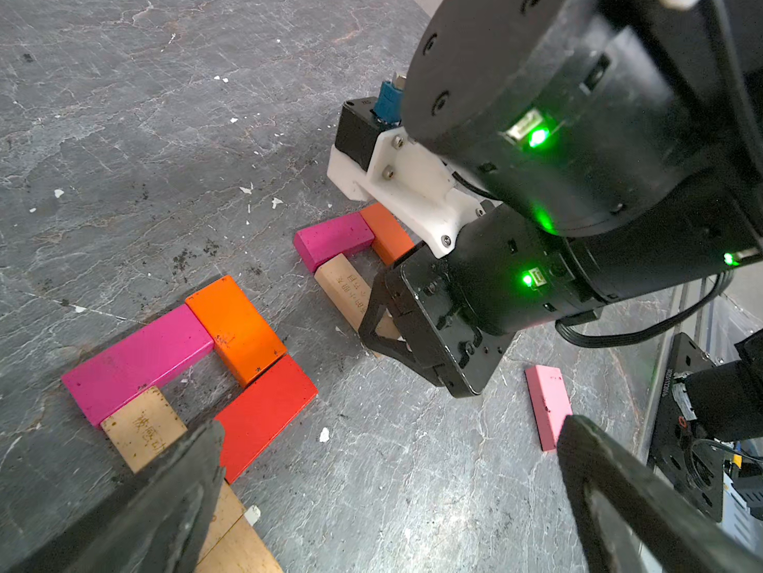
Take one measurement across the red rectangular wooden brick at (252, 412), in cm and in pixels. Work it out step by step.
True span ≈ 2.9 cm
Edges: (237, 397), (277, 436)
Span in the image = √((277 - 237)² + (436 - 397)²) = 56 px
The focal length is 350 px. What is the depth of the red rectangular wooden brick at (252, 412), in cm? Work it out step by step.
Depth = focal length · true span / span in the image = 350 · 2.9 / 56 = 18.1 cm
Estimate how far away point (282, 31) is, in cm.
41.4
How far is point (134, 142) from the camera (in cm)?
25.2
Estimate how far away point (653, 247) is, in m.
0.11
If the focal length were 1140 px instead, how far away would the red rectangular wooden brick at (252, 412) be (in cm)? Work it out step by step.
Depth = focal length · true span / span in the image = 1140 · 2.9 / 56 = 59.0 cm
